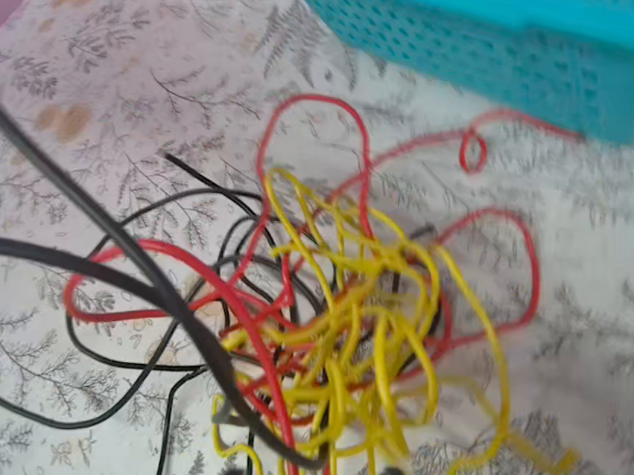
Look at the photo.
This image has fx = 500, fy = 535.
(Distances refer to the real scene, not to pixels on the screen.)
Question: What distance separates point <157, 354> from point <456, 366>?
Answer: About 6.3in

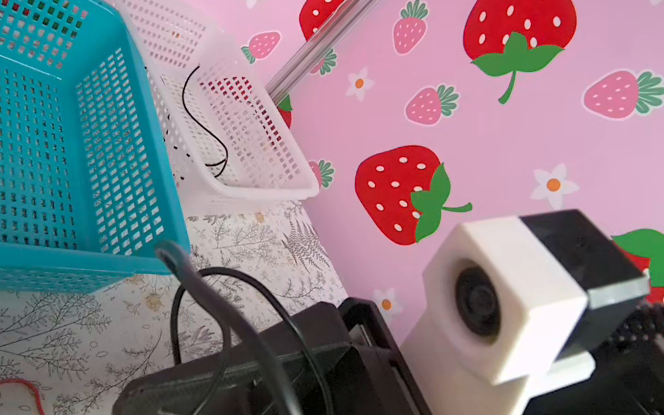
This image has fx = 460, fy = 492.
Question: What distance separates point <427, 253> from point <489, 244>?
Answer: About 27.7in

